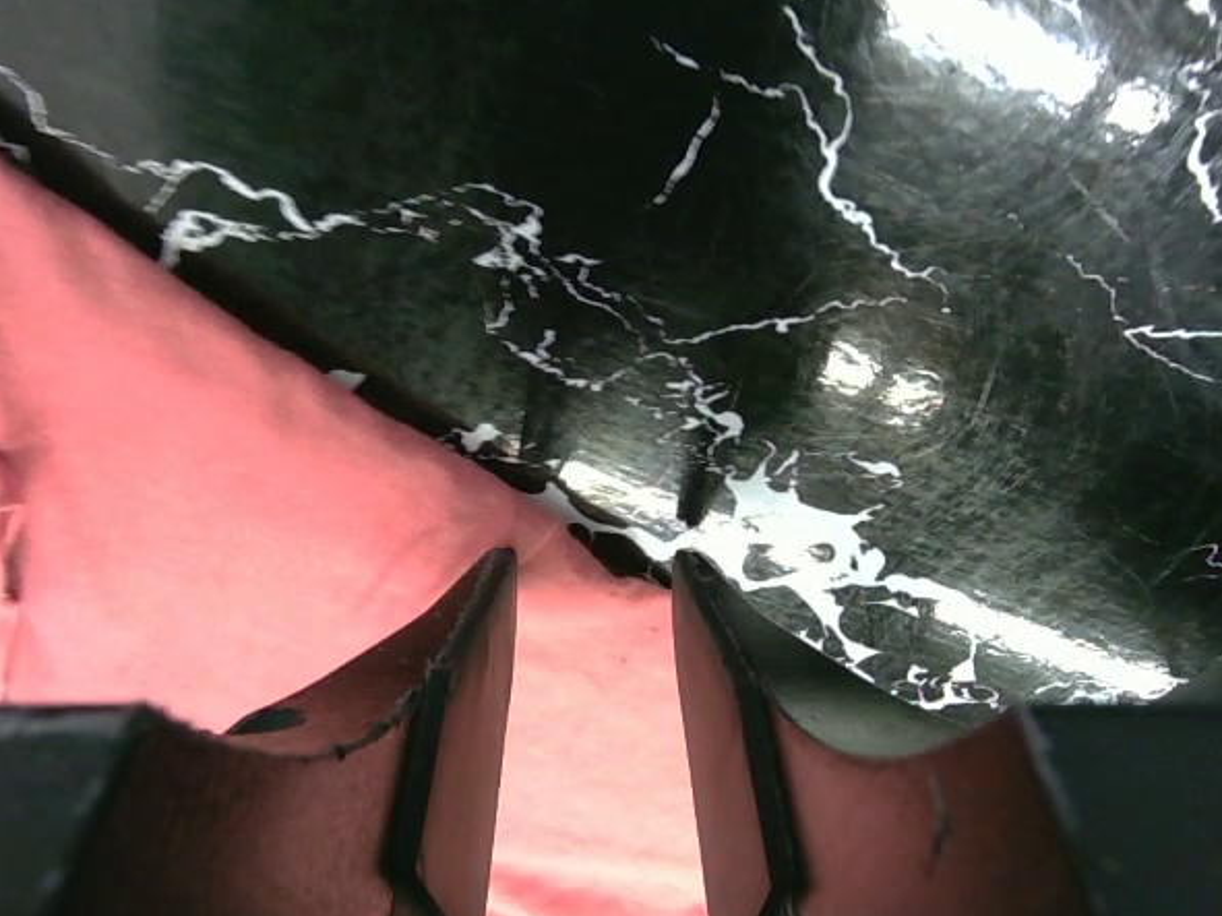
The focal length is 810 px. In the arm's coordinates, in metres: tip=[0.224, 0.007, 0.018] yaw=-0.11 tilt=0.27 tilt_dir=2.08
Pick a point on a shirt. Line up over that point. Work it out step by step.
Shirt: pixel (182, 561)
Where the gripper would land: (601, 531)
Gap right in the picture ≈ -0.091 m
Gap up in the picture ≈ -0.015 m
Picture right, in the arm's axes = (cos(yaw), sin(yaw)) = (cos(-0.11), sin(-0.11)) = (0.994, -0.110)
Picture up, in the arm's axes = (-sin(yaw), cos(yaw)) = (0.110, 0.994)
Move = gap right × picture right + gap up × picture up = -0.091 × (0.994, -0.110) + (-0.015) × (0.110, 0.994) = (-0.092, -0.005) m
Target = tip + move = (0.224, 0.007) + (-0.092, -0.005) = (0.132, 0.002) m
Distance to move = √((-0.092)² + (-0.005)²) = 0.092 m
Lined up to begin with (within 0.02 m)? 0.092 ≥ 0.02, so no
